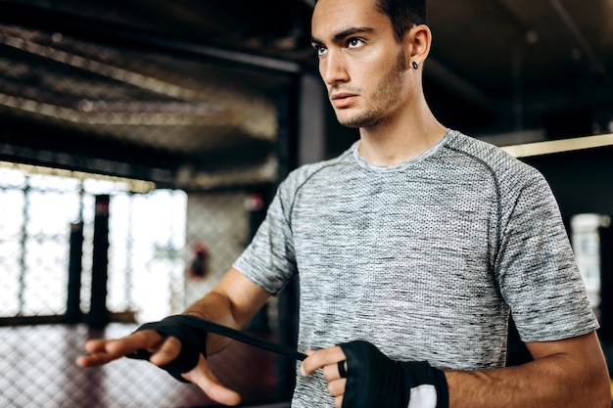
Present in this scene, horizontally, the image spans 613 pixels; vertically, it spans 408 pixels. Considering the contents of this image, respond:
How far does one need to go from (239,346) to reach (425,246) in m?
5.90

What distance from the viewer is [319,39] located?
1.16m

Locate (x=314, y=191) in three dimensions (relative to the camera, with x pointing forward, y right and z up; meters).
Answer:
(1.27, 0.02, 0.03)

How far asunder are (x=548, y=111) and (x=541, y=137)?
182 centimetres

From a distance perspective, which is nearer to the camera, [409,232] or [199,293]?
[409,232]

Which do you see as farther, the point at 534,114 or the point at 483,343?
the point at 534,114

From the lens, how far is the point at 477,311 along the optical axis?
102 centimetres

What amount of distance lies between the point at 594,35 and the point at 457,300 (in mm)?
5076

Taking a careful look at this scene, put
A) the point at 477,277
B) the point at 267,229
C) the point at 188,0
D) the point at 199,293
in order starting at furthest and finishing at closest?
the point at 199,293
the point at 188,0
the point at 267,229
the point at 477,277

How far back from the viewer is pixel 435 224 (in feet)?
3.48

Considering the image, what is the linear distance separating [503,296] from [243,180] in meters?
8.67

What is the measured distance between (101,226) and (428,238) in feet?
18.0

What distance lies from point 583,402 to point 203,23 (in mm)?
4905

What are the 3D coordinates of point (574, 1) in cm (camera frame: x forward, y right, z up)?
(445, 218, 165)

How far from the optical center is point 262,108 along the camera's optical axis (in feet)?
23.4

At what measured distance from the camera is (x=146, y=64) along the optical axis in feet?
19.2

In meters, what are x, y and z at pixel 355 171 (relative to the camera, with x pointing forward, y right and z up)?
(1.22, 0.11, 0.07)

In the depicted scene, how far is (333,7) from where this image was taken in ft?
3.74

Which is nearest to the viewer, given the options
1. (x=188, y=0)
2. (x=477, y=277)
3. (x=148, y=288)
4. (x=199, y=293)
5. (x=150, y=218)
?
(x=477, y=277)

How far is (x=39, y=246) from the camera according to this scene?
22.3 feet

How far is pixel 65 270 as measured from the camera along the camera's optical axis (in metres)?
8.31

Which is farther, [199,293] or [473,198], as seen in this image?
[199,293]

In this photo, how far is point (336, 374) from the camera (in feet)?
2.71
